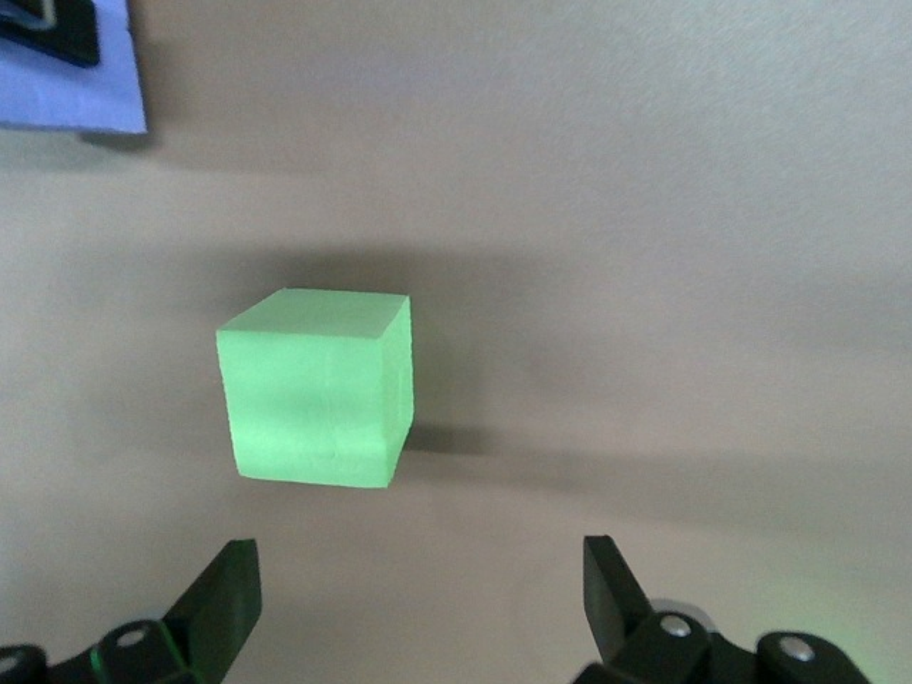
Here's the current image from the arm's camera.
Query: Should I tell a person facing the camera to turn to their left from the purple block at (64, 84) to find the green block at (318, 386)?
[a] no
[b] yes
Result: [b] yes
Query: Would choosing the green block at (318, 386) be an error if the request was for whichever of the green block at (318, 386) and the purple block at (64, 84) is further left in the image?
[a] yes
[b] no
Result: [a] yes
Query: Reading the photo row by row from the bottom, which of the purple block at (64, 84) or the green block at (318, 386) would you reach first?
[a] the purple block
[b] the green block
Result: [b] the green block
